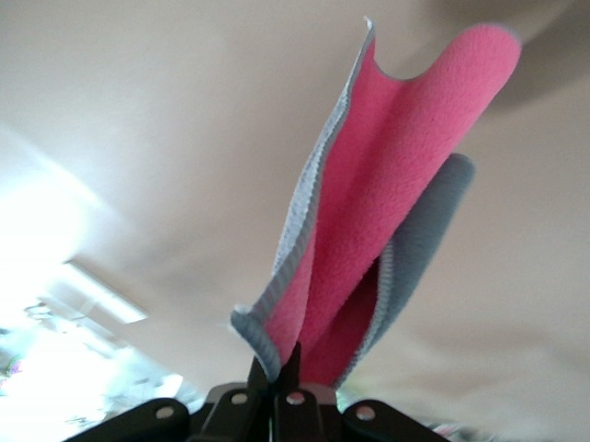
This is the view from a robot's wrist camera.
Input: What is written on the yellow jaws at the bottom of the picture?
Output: The jaws at the bottom are black, not yellow, and no writing can be seen on them.
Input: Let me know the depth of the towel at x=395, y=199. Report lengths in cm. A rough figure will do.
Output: 19 centimetres
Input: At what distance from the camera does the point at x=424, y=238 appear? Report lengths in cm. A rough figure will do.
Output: 22 centimetres
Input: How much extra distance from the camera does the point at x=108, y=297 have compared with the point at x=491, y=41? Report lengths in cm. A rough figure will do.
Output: 92 centimetres
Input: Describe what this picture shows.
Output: A black gripper holds up a folded pink and grey cloth beneath a pale ceiling, with bright light and a blurry background at the lower left.
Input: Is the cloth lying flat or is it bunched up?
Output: It is bunched up and folded, pinched at the bottom and sticking upward.
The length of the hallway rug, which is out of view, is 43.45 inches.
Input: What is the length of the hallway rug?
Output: 43.45 inches
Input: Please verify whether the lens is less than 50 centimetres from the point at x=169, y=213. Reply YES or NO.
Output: NO
